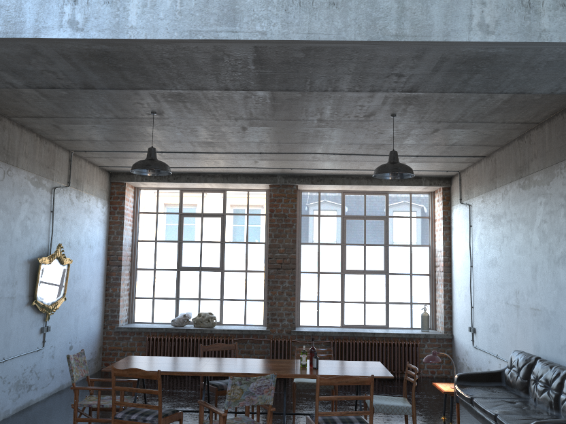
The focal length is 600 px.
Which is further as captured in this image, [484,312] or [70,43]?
[484,312]

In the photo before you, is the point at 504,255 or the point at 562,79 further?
the point at 504,255

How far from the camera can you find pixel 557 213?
23.3ft

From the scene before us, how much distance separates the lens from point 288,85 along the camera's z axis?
4697 mm

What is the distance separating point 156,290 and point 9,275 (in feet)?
16.3

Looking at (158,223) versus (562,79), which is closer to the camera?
(562,79)

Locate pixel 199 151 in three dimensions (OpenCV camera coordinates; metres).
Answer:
(-1.37, -0.99, 9.86)

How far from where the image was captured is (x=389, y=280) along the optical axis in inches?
498

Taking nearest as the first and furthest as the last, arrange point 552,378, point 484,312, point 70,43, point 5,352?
point 70,43
point 552,378
point 5,352
point 484,312

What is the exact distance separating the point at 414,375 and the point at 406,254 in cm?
598

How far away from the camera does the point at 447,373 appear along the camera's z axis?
38.4ft

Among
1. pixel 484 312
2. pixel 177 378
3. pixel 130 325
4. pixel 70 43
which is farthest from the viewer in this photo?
pixel 130 325

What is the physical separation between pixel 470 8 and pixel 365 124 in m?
4.08

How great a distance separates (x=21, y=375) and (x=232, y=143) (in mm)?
4428

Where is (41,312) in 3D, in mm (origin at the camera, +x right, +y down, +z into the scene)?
(-3535, 1469, 8849)

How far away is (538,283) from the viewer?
300 inches

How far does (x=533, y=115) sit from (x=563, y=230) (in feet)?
4.66

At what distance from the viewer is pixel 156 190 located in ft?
42.5

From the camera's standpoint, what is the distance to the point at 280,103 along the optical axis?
22.7 ft

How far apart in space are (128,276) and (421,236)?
20.3 feet

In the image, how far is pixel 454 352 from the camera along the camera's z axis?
11613 mm

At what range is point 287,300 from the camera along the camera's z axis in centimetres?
1189

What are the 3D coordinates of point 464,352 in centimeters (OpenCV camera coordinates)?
(326, 251, 1087)
